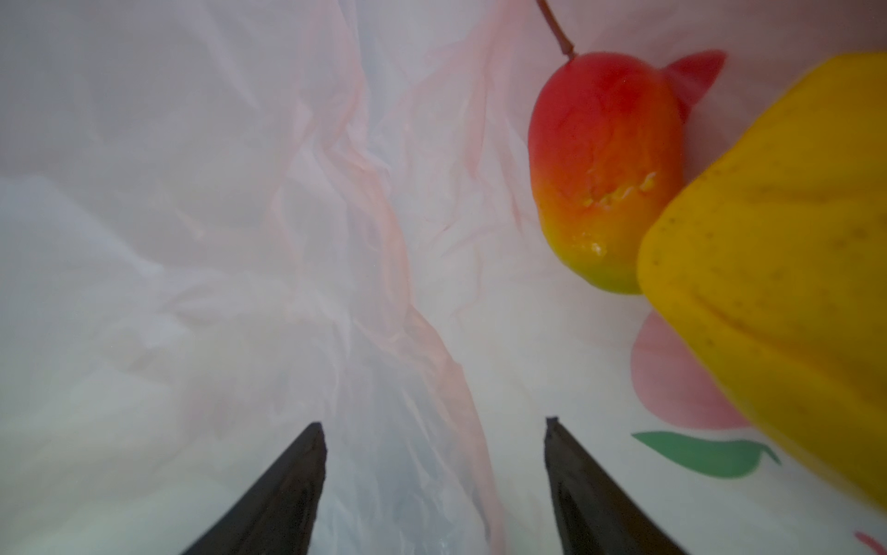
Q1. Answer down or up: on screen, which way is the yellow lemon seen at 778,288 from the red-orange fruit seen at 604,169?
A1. down

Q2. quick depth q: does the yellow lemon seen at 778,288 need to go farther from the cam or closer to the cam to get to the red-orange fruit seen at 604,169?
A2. farther

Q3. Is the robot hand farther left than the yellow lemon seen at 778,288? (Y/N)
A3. Y.

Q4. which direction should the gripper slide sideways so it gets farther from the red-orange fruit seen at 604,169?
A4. left

